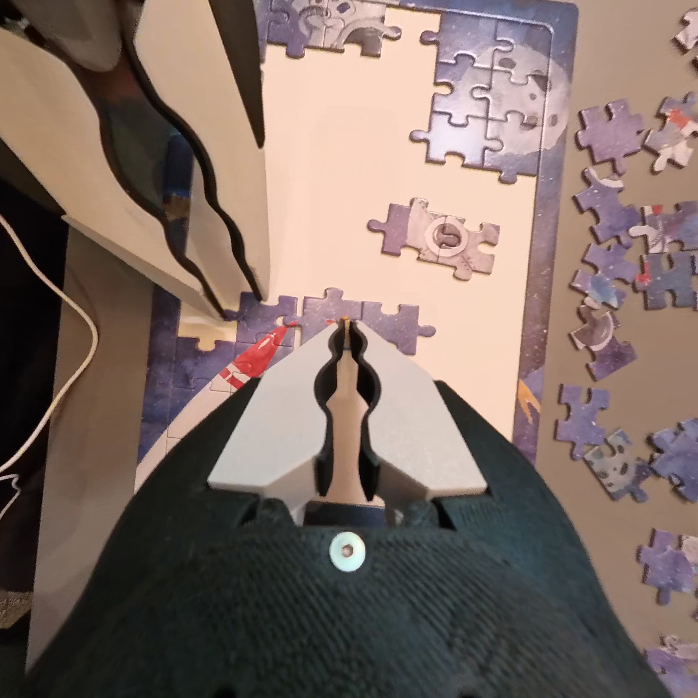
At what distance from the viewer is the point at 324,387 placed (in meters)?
0.099

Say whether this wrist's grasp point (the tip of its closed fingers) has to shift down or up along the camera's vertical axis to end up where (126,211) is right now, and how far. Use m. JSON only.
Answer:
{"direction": "up", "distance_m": 0.031}

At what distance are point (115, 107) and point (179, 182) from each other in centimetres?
5.1

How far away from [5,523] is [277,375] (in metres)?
0.275

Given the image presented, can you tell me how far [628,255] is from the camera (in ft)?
0.548

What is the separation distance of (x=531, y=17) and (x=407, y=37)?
7.1 cm

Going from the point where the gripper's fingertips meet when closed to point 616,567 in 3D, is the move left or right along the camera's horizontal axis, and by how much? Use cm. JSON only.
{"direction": "right", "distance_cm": 15.1}

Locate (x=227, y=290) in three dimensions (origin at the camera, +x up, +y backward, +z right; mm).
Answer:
(32, -159, -66)

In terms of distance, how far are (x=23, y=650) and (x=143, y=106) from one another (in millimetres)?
367

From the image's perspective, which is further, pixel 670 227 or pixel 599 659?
pixel 670 227

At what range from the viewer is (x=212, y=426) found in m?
0.078

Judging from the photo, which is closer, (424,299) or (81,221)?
(81,221)

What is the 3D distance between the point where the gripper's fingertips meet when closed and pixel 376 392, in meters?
0.065

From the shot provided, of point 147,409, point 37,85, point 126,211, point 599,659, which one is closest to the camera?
point 599,659

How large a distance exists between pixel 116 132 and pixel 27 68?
10.4 centimetres

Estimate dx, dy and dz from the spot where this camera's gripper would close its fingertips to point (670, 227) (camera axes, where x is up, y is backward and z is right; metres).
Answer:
(0.055, -0.014, 0.182)

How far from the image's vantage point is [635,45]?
167 mm

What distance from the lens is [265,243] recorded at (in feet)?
0.422

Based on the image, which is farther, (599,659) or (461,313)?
(461,313)

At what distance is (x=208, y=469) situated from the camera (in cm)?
6.7

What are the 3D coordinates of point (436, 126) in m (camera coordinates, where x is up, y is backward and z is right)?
(0.123, -0.162, 0.048)

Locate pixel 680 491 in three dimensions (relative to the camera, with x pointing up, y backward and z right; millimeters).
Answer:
(-80, -165, 186)

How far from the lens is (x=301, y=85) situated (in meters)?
0.161

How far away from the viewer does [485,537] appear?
0.056m

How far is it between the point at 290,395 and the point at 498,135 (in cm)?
18.4

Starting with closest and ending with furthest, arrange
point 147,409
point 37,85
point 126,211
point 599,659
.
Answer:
point 599,659
point 37,85
point 126,211
point 147,409

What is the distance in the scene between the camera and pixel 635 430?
0.167 m
